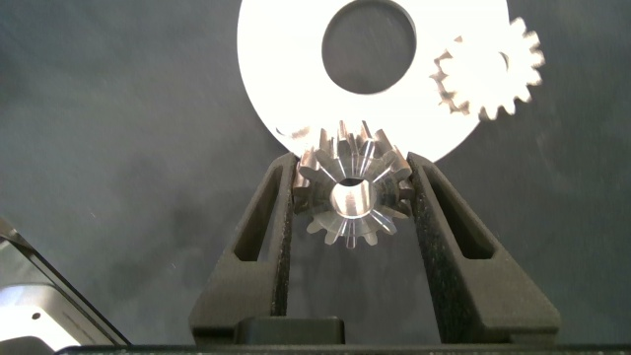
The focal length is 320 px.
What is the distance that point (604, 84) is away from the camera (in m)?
0.164

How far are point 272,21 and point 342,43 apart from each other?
1.49 inches

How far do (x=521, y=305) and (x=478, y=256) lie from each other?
1.8cm

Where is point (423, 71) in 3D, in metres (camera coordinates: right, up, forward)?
(0.053, 0.054, 0.162)

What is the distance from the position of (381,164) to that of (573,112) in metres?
0.133

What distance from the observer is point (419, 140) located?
170 millimetres

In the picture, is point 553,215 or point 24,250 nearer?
point 553,215

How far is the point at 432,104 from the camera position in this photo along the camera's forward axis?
0.164 meters

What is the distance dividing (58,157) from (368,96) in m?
0.198

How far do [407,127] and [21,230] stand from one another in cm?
26.2

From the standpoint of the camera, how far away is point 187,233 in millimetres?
205

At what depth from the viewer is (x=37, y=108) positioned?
0.649 ft

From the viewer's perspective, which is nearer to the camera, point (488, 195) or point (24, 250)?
point (488, 195)

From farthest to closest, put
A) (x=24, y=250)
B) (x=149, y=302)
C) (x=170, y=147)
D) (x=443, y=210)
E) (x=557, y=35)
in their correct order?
1. (x=24, y=250)
2. (x=149, y=302)
3. (x=170, y=147)
4. (x=557, y=35)
5. (x=443, y=210)

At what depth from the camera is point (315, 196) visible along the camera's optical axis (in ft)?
0.361

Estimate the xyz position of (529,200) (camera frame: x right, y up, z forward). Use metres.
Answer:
(0.118, -0.013, 0.179)

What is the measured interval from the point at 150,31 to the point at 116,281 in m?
0.165

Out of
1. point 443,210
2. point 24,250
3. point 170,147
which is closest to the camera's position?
point 443,210

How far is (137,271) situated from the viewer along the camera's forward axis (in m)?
0.214

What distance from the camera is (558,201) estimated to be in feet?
0.583

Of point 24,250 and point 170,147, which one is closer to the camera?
point 170,147

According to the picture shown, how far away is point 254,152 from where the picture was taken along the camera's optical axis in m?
0.189

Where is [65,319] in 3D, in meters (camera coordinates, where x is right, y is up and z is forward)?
(-0.230, -0.129, 0.288)
